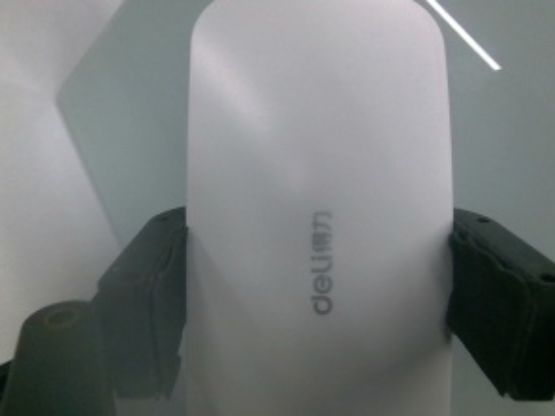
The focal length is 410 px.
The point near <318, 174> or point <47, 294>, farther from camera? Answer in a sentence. Between the point near <318, 174> and point <47, 294>, the one lying at greater depth is point <47, 294>.
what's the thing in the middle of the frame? a smooth, pale, rounded rectangular object
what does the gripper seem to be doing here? gripping or holding an item
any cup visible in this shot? No, there's no cup in view.
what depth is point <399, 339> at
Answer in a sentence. The range from the camera to point <399, 339> is 3.4 inches.
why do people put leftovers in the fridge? The cold slows down spoilage, so the food stays safe to eat longer.
